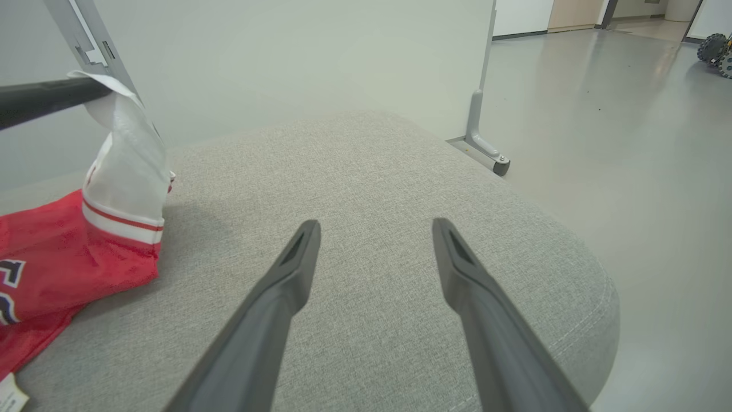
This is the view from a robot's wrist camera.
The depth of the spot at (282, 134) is 44.0 cm.
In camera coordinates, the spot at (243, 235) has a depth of 25.7 cm.
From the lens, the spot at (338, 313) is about 20.0 cm away.
